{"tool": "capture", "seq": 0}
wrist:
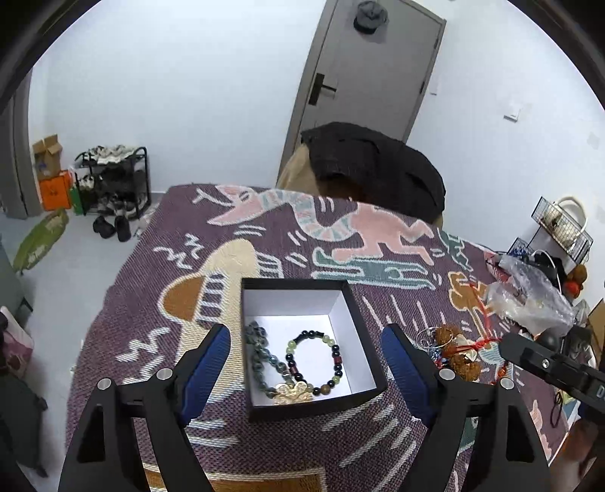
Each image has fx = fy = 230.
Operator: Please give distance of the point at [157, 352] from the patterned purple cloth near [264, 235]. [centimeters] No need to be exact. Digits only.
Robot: 23
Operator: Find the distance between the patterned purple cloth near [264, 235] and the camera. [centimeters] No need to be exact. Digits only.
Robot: 35
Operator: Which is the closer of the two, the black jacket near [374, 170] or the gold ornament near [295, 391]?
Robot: gold ornament
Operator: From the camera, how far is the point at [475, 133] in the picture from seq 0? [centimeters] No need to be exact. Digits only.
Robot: 86
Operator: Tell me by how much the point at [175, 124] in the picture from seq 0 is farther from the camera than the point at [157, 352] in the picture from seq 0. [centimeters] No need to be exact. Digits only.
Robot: 101
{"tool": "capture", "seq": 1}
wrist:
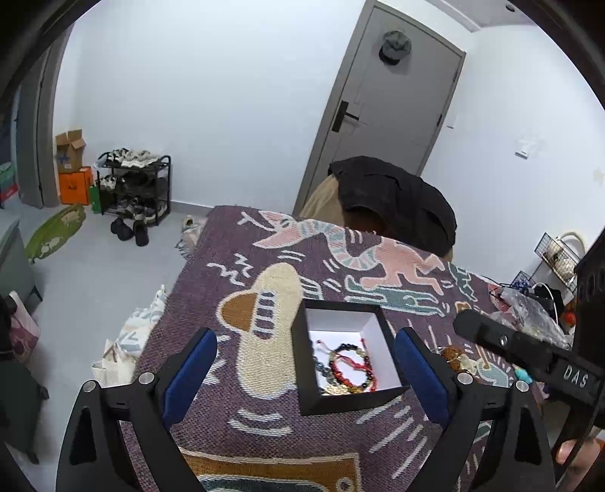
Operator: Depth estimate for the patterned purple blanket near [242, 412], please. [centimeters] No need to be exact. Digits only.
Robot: 19
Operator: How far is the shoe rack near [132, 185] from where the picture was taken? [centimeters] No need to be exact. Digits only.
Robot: 128
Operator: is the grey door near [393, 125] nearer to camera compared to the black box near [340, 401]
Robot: No.
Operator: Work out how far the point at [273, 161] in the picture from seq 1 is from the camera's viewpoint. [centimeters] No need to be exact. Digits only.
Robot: 152
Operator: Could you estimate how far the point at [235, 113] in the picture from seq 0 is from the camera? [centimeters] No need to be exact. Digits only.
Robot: 124
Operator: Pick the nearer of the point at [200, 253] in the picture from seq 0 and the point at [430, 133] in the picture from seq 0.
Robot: point at [200, 253] in the picture from seq 0
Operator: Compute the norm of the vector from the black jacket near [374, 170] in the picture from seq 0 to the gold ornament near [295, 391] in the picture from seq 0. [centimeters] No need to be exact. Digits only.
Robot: 60
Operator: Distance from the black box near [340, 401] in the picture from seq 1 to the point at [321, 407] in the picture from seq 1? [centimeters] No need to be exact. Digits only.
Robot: 2
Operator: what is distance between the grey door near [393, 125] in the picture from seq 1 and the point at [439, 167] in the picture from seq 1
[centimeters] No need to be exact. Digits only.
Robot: 45
